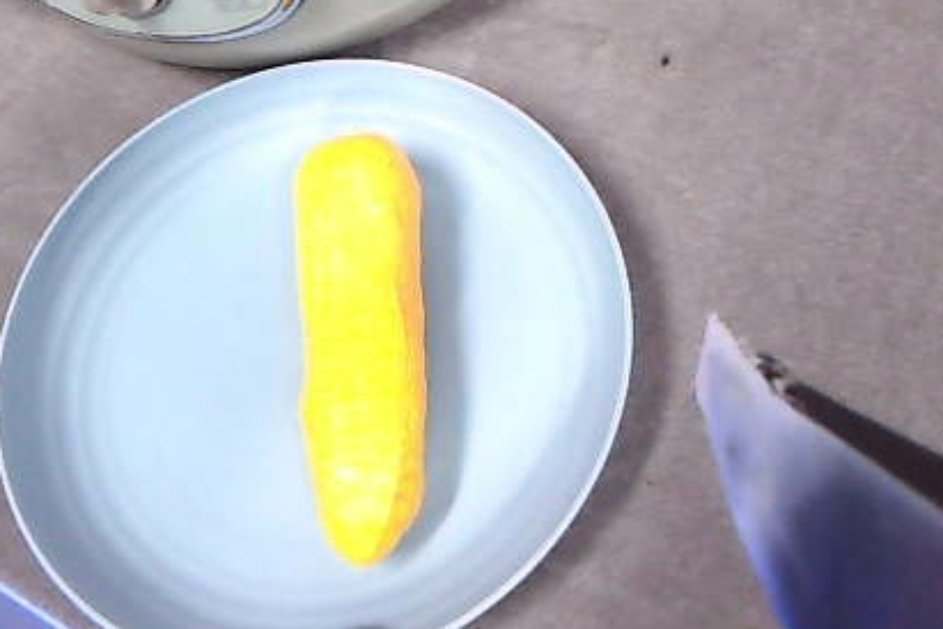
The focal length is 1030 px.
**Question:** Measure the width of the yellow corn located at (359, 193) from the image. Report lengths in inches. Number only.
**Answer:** 1.4

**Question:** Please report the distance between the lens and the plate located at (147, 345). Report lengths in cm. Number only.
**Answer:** 34.8

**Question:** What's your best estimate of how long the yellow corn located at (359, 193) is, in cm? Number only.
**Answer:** 12.8

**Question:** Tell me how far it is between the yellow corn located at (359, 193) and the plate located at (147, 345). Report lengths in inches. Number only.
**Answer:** 3.6

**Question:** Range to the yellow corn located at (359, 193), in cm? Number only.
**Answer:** 31.9

